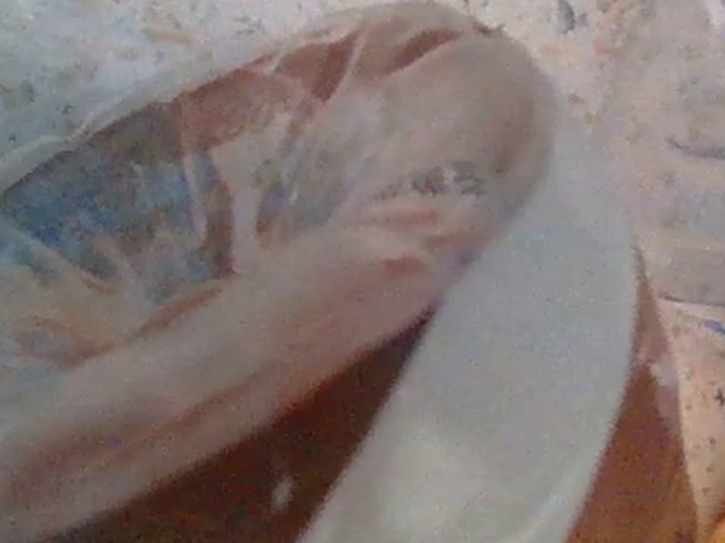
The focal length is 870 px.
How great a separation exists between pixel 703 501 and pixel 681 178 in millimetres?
65

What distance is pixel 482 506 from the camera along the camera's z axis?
0.06 m

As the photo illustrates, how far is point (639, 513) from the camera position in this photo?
0.06m

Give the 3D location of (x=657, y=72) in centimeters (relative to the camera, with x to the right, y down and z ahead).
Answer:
(3.9, -2.6, 11.2)

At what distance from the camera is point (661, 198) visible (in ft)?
0.35

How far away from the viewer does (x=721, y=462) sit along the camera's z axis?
0.14m

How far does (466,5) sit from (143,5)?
0.132 ft

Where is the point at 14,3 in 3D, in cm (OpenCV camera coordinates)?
(-3.4, -2.6, 8.7)

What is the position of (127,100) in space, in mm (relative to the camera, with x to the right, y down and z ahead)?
(-24, -18, 91)

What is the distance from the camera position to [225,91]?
0.09 m

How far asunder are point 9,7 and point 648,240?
7.9cm

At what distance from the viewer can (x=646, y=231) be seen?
0.11 metres

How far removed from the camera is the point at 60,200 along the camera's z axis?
0.09 meters

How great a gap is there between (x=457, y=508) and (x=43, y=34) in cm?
6.3

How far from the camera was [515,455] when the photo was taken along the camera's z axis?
0.192 feet

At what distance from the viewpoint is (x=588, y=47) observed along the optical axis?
0.389ft
